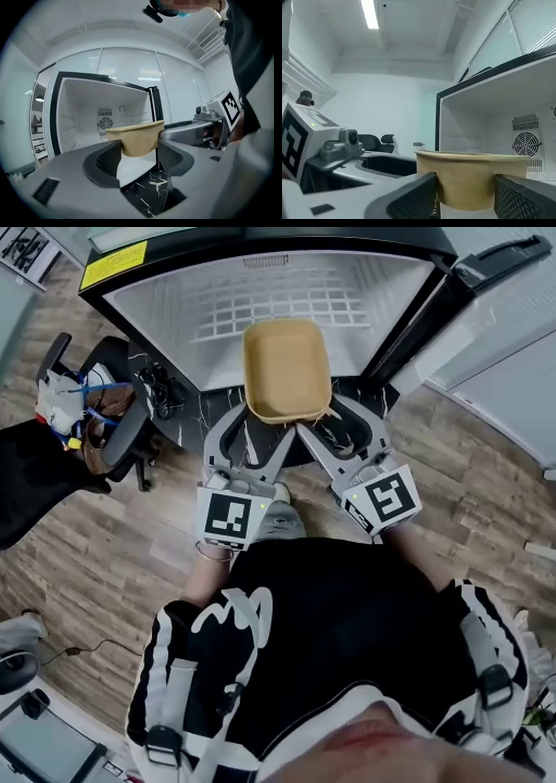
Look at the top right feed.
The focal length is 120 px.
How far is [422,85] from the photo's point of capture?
2.884 metres

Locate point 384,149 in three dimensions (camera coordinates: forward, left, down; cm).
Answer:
(225.6, 63.5, 70.3)

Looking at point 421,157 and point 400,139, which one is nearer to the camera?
point 421,157

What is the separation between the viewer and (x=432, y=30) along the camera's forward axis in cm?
258.3

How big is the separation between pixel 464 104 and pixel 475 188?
1.072 ft

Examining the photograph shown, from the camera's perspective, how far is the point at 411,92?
9.282 ft

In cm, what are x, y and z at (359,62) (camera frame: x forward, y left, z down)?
(304.4, 149.1, -110.9)

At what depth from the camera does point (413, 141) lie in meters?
2.515

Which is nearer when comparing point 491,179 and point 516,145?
point 491,179

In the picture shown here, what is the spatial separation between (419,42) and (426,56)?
1.276 ft

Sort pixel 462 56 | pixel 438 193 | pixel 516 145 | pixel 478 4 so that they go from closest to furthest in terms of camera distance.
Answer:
pixel 438 193
pixel 516 145
pixel 478 4
pixel 462 56

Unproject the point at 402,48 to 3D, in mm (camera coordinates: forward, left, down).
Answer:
(3167, 483, -1539)

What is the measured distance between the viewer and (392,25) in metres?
2.591

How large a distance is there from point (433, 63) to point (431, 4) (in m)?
1.371

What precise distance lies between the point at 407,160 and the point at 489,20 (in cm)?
187.2

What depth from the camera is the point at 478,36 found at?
1.593 m

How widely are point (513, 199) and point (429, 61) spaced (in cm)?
330.2

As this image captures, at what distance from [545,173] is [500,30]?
4.777 ft

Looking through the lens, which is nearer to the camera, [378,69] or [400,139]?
[400,139]

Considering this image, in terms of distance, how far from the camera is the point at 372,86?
9.412 ft

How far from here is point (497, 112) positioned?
39.5cm

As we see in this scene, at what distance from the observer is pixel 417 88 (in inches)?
112.53

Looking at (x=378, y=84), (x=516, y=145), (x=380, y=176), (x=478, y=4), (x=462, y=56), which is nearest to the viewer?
(x=380, y=176)
